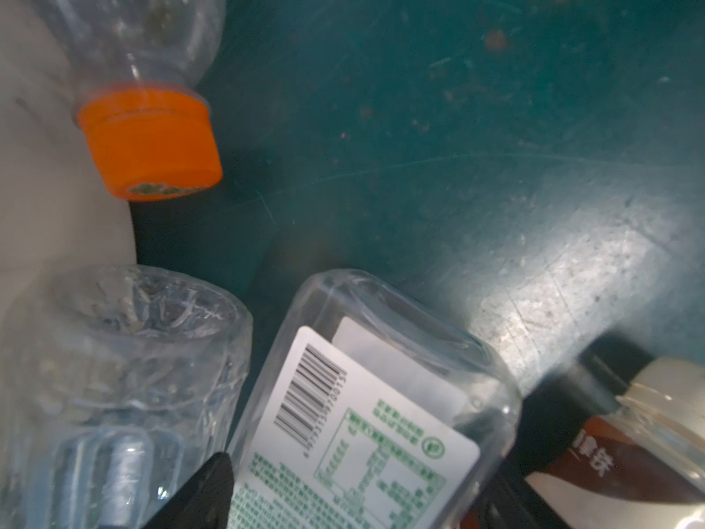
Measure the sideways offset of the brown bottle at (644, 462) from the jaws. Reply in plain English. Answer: Laterally, the brown bottle at (644, 462) lies away from the gripper tips by 92 millimetres right.
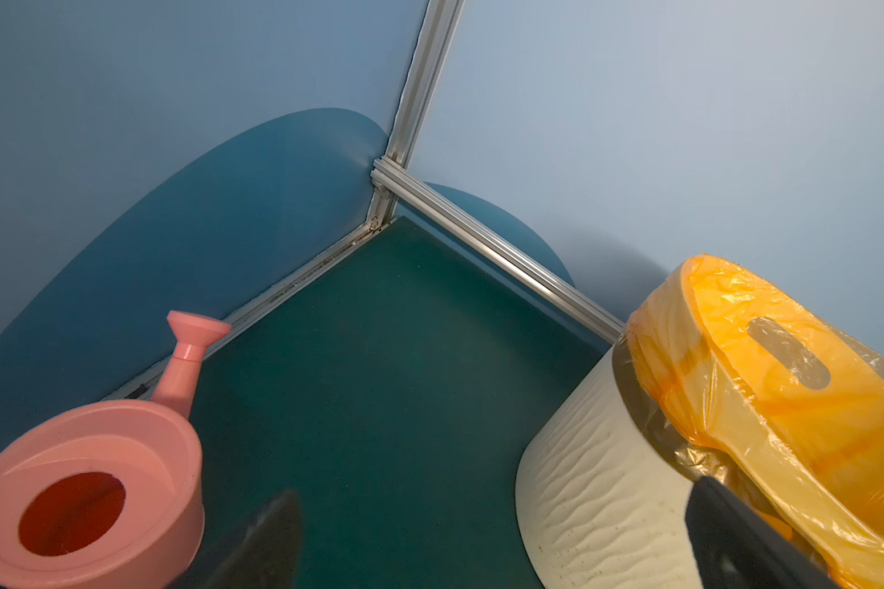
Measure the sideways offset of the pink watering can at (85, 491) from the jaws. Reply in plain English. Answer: Laterally, the pink watering can at (85, 491) lies away from the gripper tips by 236 millimetres left.
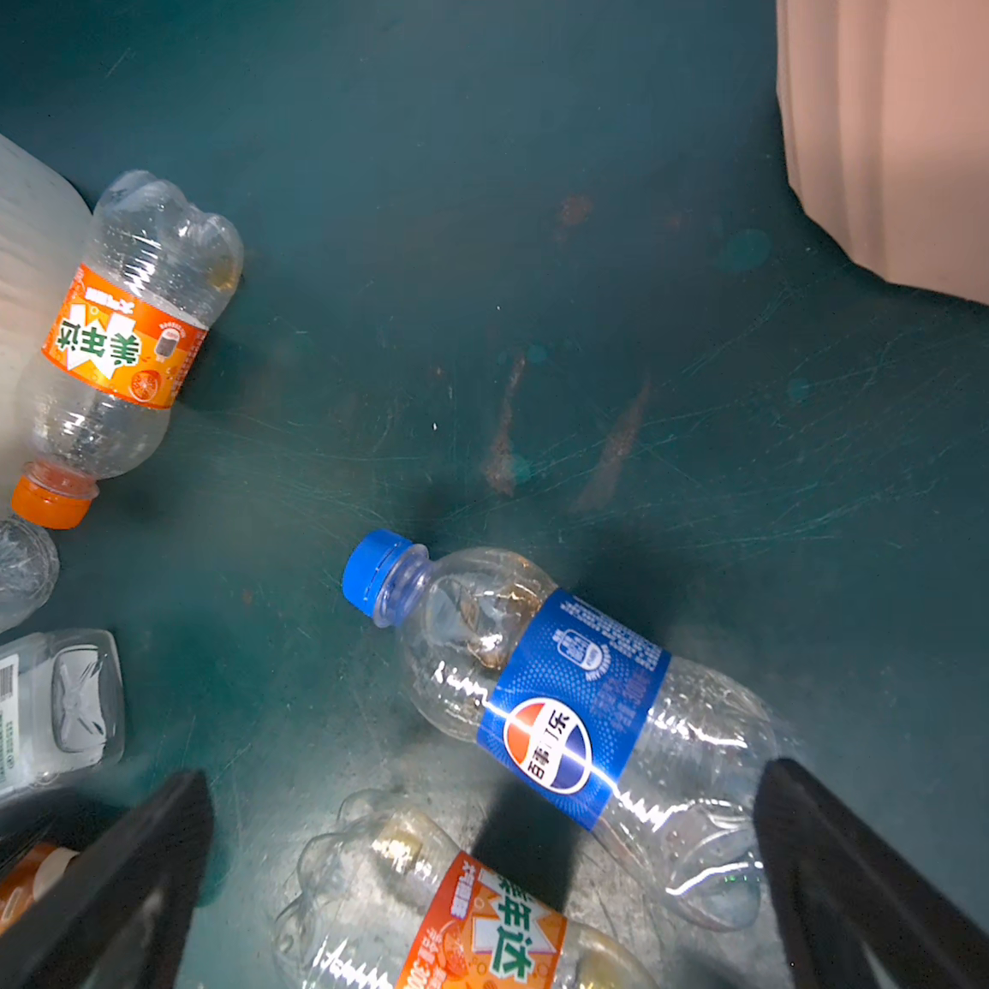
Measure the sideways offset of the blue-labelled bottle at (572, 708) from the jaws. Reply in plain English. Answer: Laterally, the blue-labelled bottle at (572, 708) lies away from the gripper tips by 33 millimetres right.
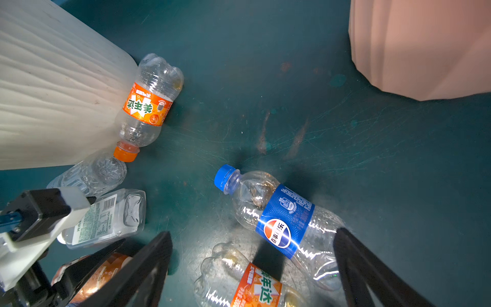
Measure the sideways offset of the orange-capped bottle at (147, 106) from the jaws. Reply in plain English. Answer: Laterally, the orange-capped bottle at (147, 106) lies away from the gripper tips by 137 millimetres left.
